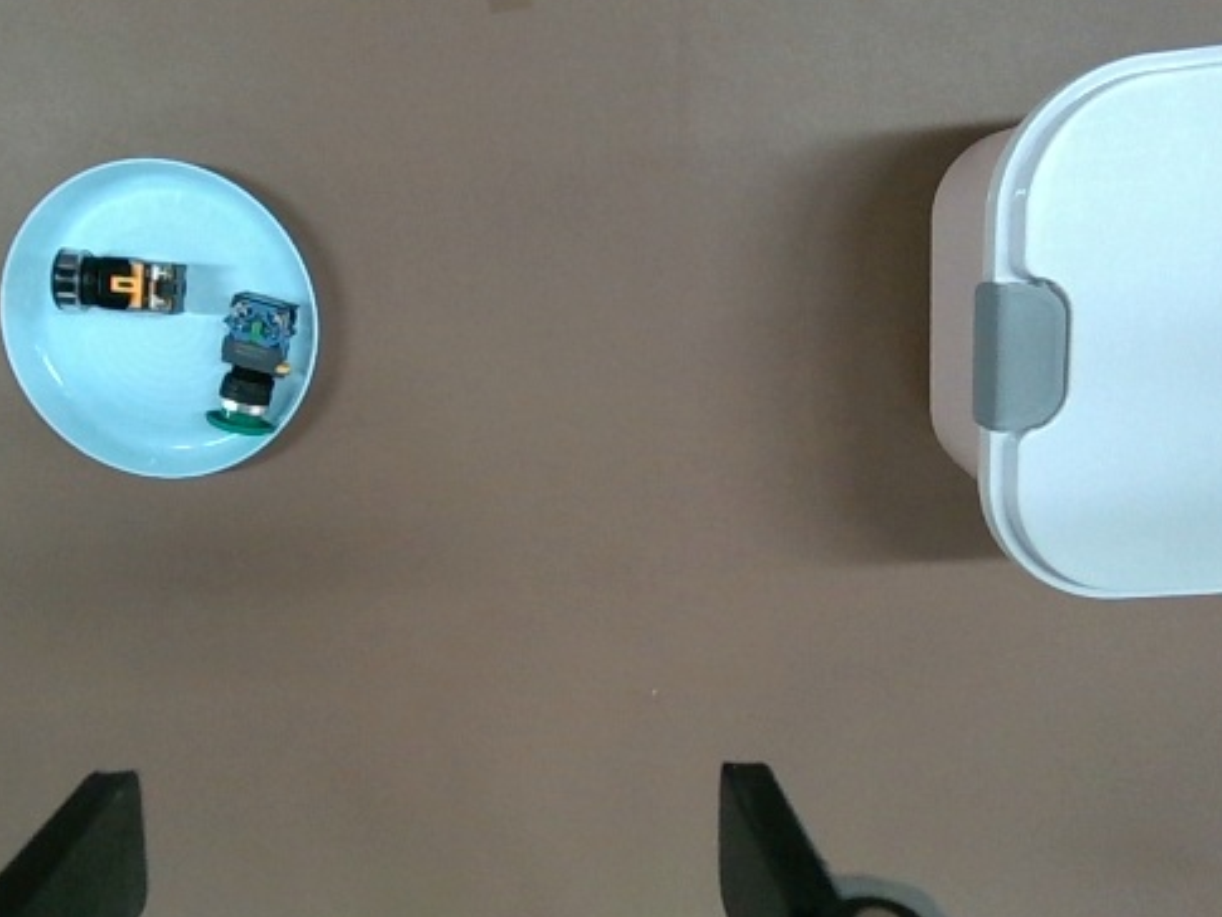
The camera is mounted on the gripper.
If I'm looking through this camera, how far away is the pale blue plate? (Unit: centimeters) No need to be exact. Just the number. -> 58
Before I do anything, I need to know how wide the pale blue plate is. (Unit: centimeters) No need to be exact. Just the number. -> 18
